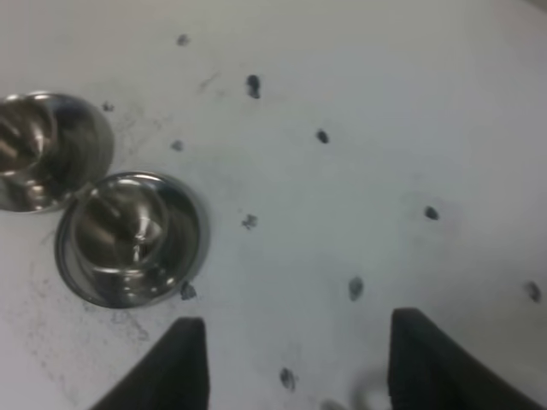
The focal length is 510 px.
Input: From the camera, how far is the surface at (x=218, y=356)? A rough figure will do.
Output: 13 in.
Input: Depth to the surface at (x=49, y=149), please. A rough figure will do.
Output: 13 in.
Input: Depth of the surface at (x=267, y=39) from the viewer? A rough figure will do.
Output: 16 in.
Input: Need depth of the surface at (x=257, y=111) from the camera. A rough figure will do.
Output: 15 in.
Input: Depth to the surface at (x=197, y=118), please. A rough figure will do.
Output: 15 in.
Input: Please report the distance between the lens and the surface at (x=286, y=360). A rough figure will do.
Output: 12 in.
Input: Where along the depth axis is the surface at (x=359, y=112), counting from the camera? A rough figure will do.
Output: 15 in.
